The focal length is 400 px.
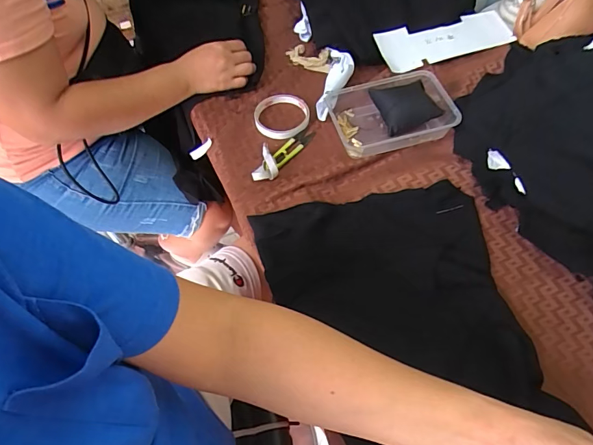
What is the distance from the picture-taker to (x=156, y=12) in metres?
0.81

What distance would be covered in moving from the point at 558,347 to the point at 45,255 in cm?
51.1

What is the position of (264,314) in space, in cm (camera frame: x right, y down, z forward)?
(-2.7, 7.9, 34.1)

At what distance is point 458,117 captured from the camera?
56.9 cm

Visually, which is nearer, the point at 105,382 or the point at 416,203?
the point at 105,382

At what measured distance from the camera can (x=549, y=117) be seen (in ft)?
1.52

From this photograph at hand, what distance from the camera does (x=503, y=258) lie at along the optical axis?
1.676 ft

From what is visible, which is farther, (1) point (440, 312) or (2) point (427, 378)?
(1) point (440, 312)

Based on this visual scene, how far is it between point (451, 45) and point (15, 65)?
64.1 cm

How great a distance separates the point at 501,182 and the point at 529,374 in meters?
0.22

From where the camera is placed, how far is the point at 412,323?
1.504 feet

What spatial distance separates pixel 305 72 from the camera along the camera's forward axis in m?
0.69

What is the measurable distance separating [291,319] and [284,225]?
0.19 metres

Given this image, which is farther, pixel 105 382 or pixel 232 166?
pixel 232 166

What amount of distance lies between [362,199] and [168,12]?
59.1 cm

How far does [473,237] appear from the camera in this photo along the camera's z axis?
1.715 feet

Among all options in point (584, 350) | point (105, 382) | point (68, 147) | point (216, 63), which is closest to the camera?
point (105, 382)

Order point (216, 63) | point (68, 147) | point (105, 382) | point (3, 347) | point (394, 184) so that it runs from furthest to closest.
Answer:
point (68, 147), point (216, 63), point (394, 184), point (105, 382), point (3, 347)

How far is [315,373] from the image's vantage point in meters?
0.32

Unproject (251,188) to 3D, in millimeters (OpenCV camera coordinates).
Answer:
(-63, -48, 558)

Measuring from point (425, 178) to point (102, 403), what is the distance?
47.0cm

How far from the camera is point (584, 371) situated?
17.34 inches

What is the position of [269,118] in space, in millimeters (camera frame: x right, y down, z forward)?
(-43, -166, 636)
